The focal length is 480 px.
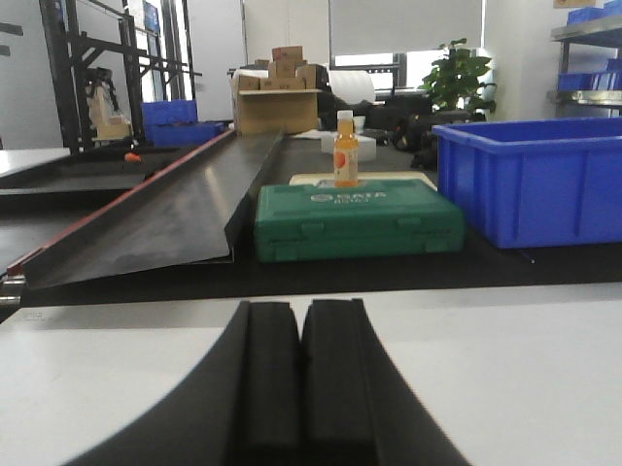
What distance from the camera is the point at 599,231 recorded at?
78.4cm

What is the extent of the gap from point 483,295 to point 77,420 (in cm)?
55.9

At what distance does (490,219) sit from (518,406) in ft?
1.256

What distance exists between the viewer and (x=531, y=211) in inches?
30.48

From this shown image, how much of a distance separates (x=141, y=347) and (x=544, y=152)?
650 mm

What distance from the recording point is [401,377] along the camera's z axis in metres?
0.094

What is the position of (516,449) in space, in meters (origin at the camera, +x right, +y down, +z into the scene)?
(0.189, 0.208, 0.422)

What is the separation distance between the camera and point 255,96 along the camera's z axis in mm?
2680

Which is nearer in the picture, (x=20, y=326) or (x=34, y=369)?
(x=34, y=369)

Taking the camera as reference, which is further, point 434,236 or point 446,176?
point 446,176

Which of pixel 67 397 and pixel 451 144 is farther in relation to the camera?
pixel 451 144

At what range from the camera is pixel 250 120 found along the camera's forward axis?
2714 millimetres

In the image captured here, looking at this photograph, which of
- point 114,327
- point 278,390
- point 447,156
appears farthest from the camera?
point 447,156

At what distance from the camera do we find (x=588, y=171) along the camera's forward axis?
2.476 ft

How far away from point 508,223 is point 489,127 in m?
0.355

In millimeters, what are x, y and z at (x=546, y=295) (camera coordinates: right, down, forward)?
(364, 123, 714)

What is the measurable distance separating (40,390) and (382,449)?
1.917 ft

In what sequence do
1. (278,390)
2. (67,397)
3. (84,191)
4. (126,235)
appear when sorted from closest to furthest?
1. (278,390)
2. (67,397)
3. (126,235)
4. (84,191)

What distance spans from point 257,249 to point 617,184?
58.0 cm

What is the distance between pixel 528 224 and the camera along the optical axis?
0.780 m

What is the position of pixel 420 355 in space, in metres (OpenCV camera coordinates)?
(0.143, 0.171, 0.574)

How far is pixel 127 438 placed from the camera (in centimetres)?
6.9

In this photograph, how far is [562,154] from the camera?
746 millimetres
